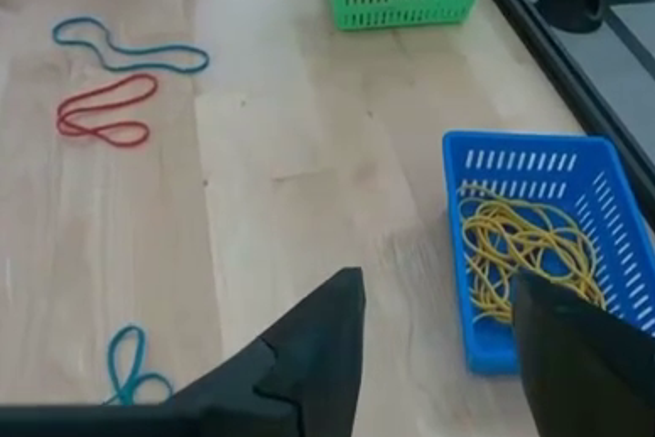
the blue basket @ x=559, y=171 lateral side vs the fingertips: right
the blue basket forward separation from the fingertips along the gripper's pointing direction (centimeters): 26.1
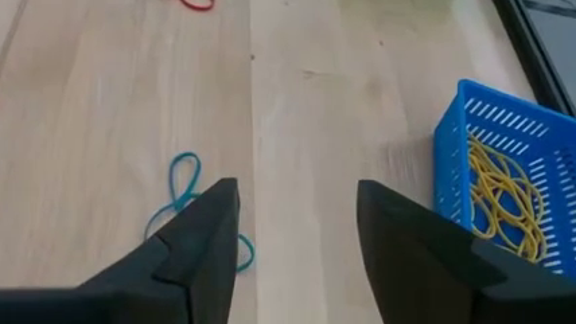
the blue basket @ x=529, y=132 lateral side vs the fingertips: right
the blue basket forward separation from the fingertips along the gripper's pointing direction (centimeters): 24.5
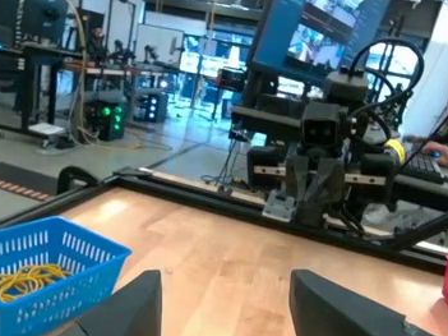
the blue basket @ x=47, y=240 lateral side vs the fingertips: left
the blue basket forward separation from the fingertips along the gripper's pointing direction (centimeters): 32.4
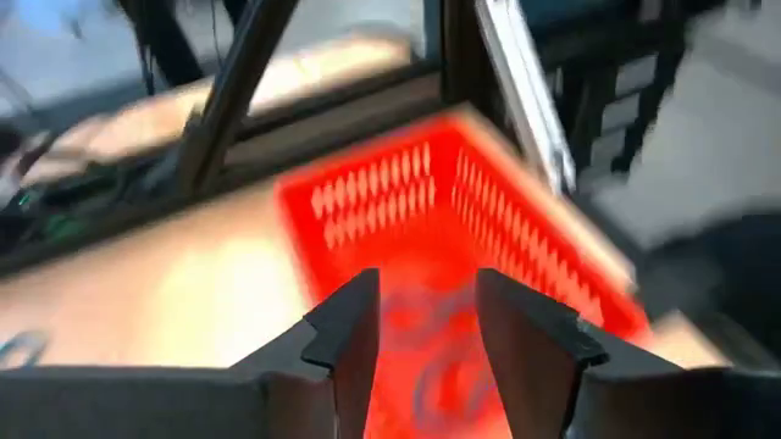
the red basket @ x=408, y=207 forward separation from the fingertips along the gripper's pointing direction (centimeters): 14.1
